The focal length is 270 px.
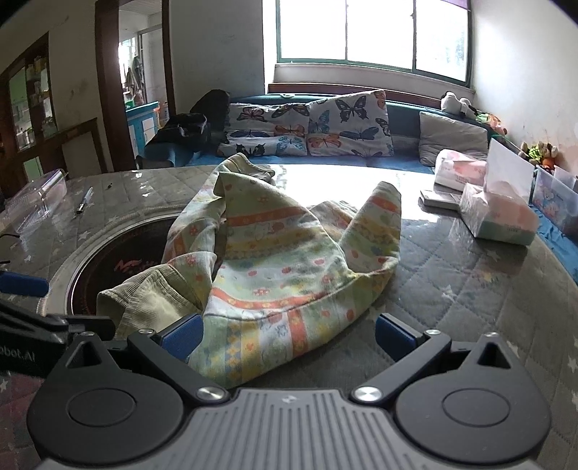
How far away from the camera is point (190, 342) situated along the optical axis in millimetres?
110

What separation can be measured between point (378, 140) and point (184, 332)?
1.846 metres

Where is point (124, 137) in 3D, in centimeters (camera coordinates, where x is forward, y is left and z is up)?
(219.8, 169.0, 116.2)

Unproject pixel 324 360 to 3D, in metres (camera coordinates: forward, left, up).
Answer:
(0.192, -0.027, -0.084)

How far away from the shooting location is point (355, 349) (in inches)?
7.81

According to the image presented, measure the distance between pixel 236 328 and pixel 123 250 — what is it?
0.230 m

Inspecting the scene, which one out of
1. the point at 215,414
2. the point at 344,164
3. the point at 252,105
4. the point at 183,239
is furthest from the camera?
the point at 252,105

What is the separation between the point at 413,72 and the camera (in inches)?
81.44

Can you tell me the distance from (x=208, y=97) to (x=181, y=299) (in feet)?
6.196

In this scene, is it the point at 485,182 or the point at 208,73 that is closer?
the point at 485,182

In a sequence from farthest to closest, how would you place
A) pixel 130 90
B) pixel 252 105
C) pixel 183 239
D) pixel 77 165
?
pixel 130 90 > pixel 77 165 > pixel 252 105 > pixel 183 239

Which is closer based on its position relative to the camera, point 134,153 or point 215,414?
point 215,414

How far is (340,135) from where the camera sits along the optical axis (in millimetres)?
1661

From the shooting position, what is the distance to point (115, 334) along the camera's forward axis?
0.151m

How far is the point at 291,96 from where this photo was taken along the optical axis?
1709 millimetres

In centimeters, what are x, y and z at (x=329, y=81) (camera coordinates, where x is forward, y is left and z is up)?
(215.3, -38.4, 159.8)

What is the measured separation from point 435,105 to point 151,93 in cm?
389.3

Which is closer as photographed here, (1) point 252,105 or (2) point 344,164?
(2) point 344,164

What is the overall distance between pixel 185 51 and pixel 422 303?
231.9cm

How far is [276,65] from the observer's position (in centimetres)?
212.0

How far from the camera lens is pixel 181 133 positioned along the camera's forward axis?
4.341 feet

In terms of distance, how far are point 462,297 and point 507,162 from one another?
245 millimetres

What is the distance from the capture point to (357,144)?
164.0 centimetres
